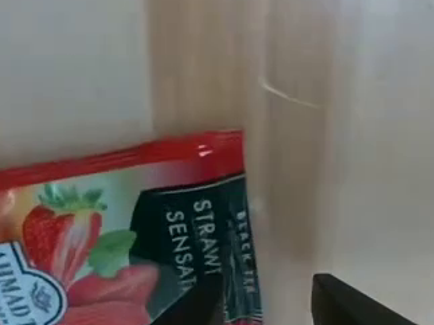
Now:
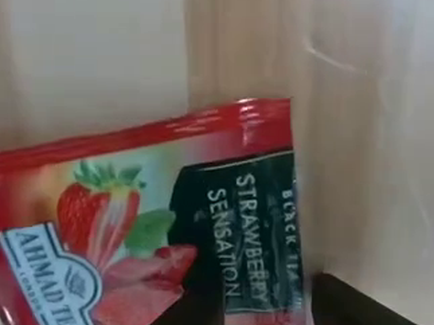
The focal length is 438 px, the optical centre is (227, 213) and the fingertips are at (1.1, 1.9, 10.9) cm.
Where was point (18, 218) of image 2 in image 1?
out of view
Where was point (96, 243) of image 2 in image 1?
[60, 261]
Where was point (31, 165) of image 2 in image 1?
out of view
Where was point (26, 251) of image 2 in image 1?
out of view
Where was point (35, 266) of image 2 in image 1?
[2, 282]
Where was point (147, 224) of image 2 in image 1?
[108, 244]
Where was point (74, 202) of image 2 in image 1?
[39, 222]
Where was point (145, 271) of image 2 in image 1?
[108, 289]
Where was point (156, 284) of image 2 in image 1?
[119, 301]
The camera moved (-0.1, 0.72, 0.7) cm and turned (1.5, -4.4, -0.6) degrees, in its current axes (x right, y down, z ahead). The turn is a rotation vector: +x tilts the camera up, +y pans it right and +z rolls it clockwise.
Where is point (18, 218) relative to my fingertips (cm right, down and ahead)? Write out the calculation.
Same point in image 1: out of view, so can't triangulate
Depth ~ 9.3 cm
Right of the camera = (x - centre x) * depth / focal length = (18 - 227) * 9.3 / 438 = -4.4 cm
Down from the camera = (y - centre y) * depth / focal length = (218 - 213) * 9.3 / 438 = 0.1 cm
Offset = (right, down, depth) - fingertips = (-4.4, 0.1, 9.3) - (1.1, 1.9, 10.9) = (-5.5, -1.8, -1.6) cm
Would closing now pinch that exact spot? no
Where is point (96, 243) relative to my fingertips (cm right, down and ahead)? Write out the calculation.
Same point in image 1: (60, 261)
Lens distortion: small
With the camera's turn undone = (60, 261) rotated by (-1.5, 4.4, 0.6) degrees = (97, 270)
Shift in y = 270 - 243 = 27 px
Pixels from centre = 270 - 213 = 57 px
Depth = (focal length * move down - pixels from centre * move ahead) / shift = (438 * 0.72 - 57 * 0.7) / 27 = (315.36 - 39.9) / 27 = 275.46 / 27 = 10.2 cm
Right of the camera = (x - centre x) * depth / focal length = (96 - 227) * 10.2 / 438 = -3.1 cm
Down from the camera = (y - centre y) * depth / focal length = (243 - 213) * 10.2 / 438 = 0.7 cm
Offset = (right, down, depth) - fingertips = (-3.1, 0.7, 10.2) - (1.1, 1.9, 10.9) = (-4.2, -1.2, -0.7) cm
Would closing now pinch that exact spot? maybe
